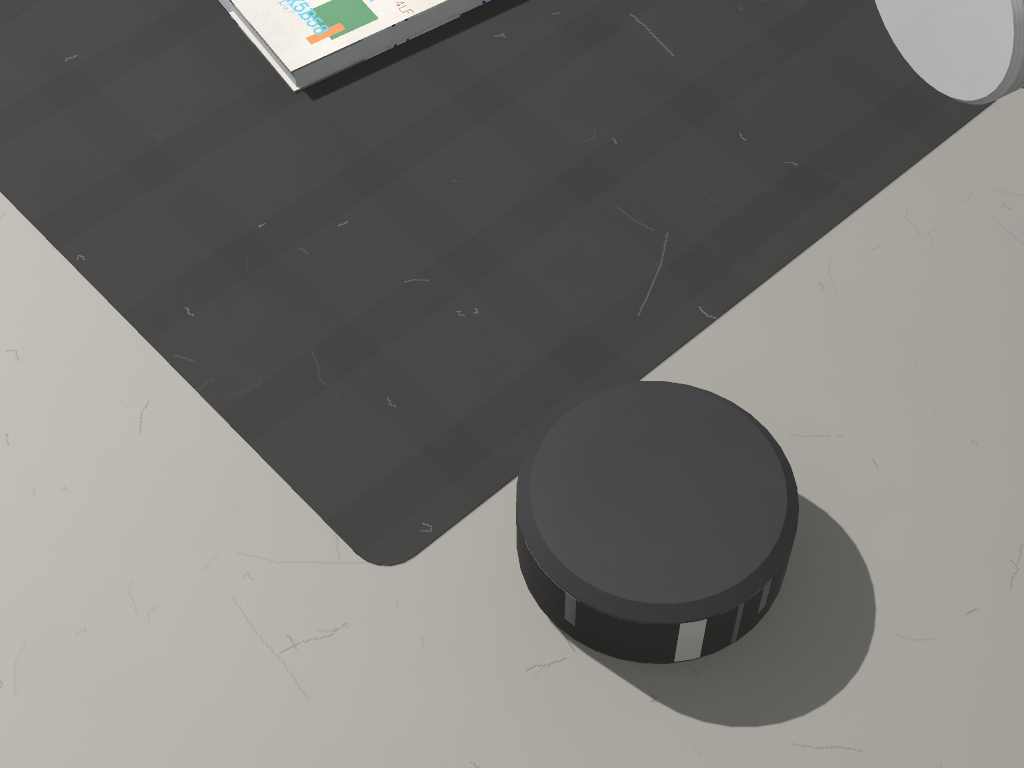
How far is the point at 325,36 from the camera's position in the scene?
635 mm

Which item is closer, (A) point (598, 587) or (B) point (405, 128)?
(A) point (598, 587)

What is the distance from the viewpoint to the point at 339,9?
643 mm

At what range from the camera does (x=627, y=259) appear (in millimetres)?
583

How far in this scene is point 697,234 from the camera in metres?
0.590

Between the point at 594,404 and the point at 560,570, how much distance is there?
59 millimetres

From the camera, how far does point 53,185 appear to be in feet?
1.990

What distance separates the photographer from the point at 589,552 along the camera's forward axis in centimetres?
47.5

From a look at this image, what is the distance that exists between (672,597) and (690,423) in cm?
6.0

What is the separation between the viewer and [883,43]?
64.6cm

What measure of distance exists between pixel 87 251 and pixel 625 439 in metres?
0.218

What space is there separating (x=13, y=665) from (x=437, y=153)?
0.243m

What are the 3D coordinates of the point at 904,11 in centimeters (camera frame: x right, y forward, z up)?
(10.9, 45.4, 10.4)

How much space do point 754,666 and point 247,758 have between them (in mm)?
153

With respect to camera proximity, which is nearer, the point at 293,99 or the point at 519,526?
the point at 519,526

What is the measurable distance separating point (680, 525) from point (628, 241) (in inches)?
5.62

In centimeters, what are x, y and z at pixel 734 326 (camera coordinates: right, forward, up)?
(7.7, 56.6, 2.0)

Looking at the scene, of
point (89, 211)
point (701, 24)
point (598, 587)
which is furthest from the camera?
point (701, 24)

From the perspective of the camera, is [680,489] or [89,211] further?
[89,211]

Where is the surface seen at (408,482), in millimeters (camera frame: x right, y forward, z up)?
(-34, 530, -32)

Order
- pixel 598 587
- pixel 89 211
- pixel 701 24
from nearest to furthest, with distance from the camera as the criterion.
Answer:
pixel 598 587
pixel 89 211
pixel 701 24

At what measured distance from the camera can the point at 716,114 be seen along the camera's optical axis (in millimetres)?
624

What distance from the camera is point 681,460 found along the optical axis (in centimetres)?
49.3
